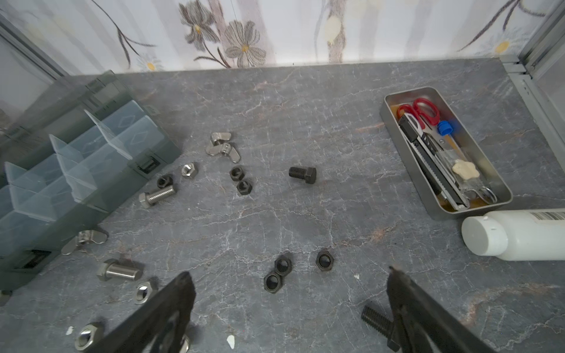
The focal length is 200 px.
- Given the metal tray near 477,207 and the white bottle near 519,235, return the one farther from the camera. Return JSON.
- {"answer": "metal tray"}
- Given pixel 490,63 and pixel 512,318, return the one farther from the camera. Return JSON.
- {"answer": "pixel 490,63"}
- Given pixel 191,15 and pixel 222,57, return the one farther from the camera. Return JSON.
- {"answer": "pixel 222,57"}
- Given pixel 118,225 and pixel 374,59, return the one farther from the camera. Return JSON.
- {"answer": "pixel 374,59"}
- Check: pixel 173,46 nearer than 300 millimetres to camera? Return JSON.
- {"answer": false}
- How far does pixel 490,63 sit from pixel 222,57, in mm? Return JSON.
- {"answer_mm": 576}
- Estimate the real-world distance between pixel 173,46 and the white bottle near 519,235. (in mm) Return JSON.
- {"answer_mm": 703}
